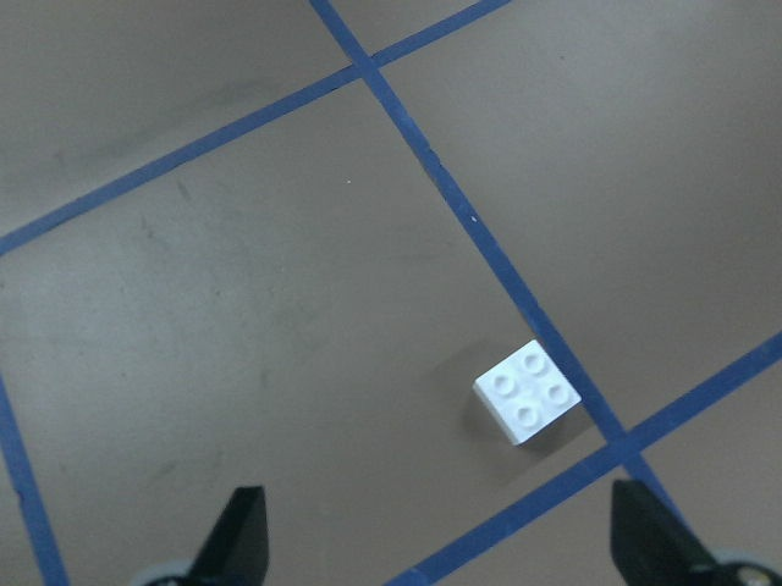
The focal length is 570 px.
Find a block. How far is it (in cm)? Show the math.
Pixel: (529, 392)
Edges: (493, 416), (558, 368)
Apparent size = sqrt((558 - 493)^2 + (416 - 368)^2) = 81 px
Real size ≈ 3.4 cm
Distance from the camera = focal length * real size / apparent size = 570 * 3.4 / 81 = 23.9 cm
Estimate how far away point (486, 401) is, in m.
0.244
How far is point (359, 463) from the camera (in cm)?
25.2
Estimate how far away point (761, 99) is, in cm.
30.1
